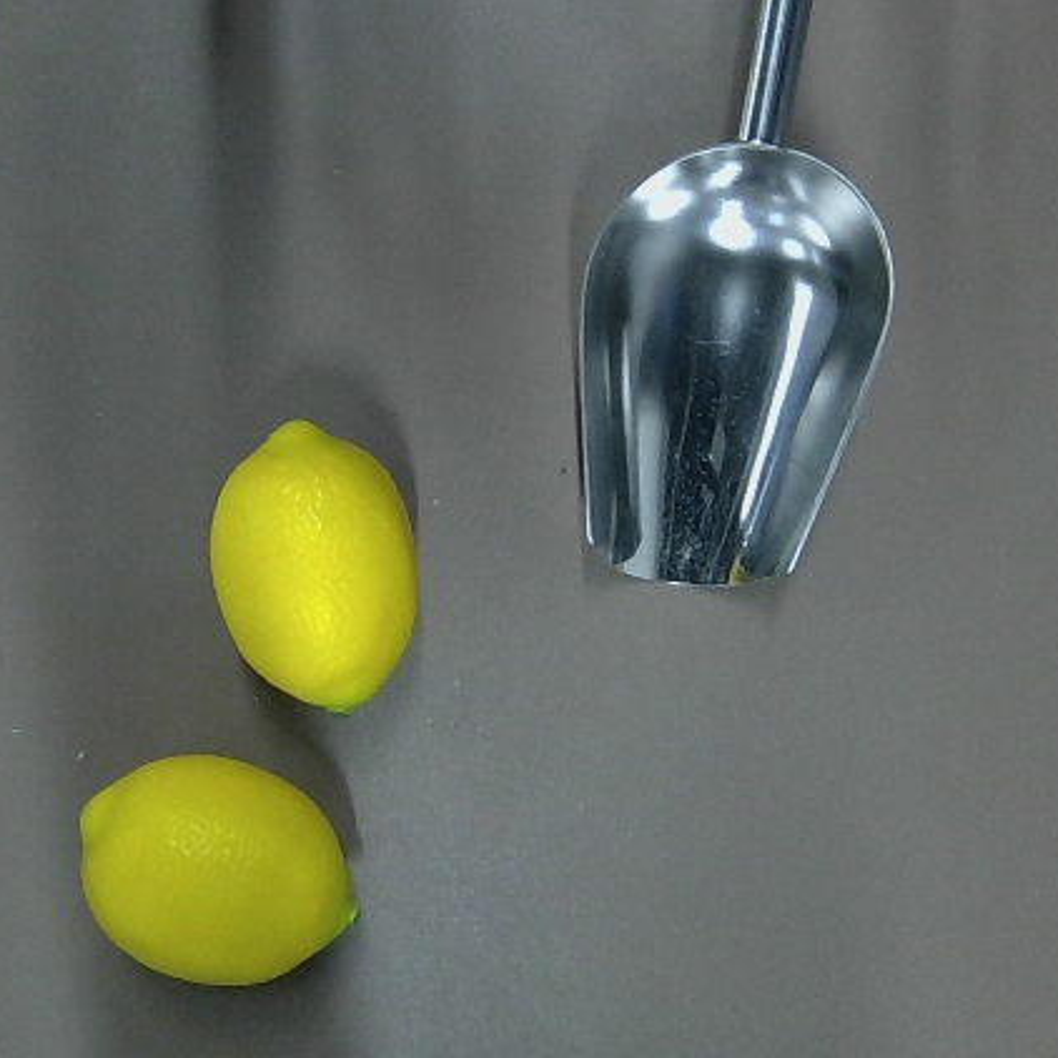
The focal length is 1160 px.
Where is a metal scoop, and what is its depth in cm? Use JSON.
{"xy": [740, 279], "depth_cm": 36.6}
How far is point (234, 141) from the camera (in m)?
0.40
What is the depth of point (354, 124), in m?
0.40
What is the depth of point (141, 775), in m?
0.37
